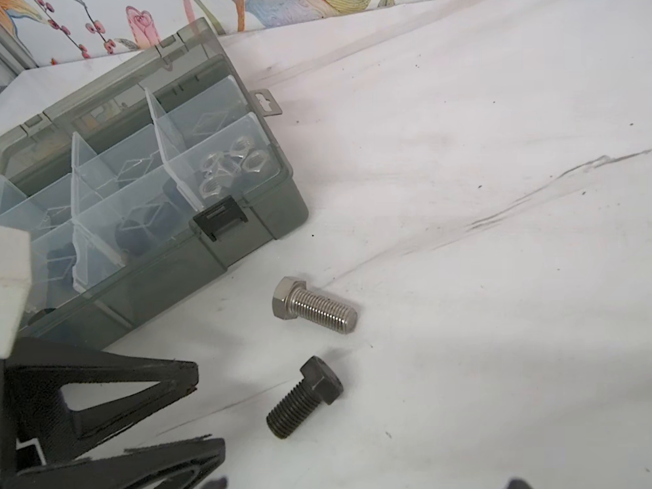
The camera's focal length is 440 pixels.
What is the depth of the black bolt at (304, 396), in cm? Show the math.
Real span ≈ 4.3 cm
Edges: (271, 430), (331, 370)
Apparent span = √((331 − 271)² + (430 − 370)²) = 85 px
Depth = focal length × real span / apparent span = 440 × 4.3 / 85 = 22.3 cm
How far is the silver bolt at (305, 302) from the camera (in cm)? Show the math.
Real span ≈ 5.1 cm
Edges: (273, 295), (356, 314)
Apparent span = √((356 − 273)² + (314 − 295)²) = 85 px
Depth = focal length × real span / apparent span = 440 × 5.1 / 85 = 26.4 cm
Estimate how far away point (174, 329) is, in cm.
30.4
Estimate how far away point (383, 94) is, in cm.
38.0
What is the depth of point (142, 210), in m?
0.323
